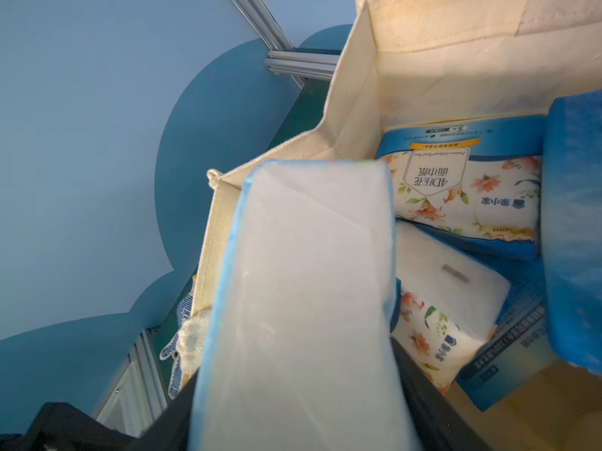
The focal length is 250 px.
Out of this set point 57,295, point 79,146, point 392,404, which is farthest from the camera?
point 57,295

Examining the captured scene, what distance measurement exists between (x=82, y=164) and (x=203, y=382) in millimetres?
546

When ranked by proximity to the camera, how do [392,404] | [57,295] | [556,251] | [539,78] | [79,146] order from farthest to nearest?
[57,295]
[79,146]
[539,78]
[556,251]
[392,404]

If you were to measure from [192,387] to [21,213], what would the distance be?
1.854ft

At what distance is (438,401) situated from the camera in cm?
6.6

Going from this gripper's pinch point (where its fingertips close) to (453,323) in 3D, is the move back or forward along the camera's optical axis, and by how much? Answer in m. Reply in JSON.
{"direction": "forward", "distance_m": 0.047}

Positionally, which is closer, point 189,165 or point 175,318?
point 189,165

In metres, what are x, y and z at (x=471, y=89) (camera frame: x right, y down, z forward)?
(0.118, -0.088, 0.171)

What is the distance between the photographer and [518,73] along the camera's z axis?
0.489ft

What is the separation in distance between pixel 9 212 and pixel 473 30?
0.642 metres

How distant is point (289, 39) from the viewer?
531mm

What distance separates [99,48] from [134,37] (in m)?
0.057

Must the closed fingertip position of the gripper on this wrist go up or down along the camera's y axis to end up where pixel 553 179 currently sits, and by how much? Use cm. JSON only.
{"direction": "up", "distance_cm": 6.9}

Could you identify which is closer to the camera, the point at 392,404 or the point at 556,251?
the point at 392,404

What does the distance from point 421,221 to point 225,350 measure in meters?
0.184

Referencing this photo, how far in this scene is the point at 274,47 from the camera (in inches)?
21.83

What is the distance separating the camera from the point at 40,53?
361mm

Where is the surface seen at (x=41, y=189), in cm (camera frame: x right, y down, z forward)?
(-43.9, -5.6, 42.7)

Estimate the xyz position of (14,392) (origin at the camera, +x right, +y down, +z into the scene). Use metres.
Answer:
(-0.592, 0.321, 0.540)

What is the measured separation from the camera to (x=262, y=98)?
0.600 metres

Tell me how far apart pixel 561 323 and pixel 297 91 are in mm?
660

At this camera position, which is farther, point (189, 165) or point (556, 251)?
point (189, 165)

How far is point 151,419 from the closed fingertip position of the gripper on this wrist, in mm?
648

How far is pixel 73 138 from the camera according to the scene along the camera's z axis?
16.69 inches

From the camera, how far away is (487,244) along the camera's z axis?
0.593 feet

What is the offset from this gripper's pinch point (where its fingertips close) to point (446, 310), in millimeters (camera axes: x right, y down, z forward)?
(84, 0, 52)

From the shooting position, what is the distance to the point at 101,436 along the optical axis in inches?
8.95
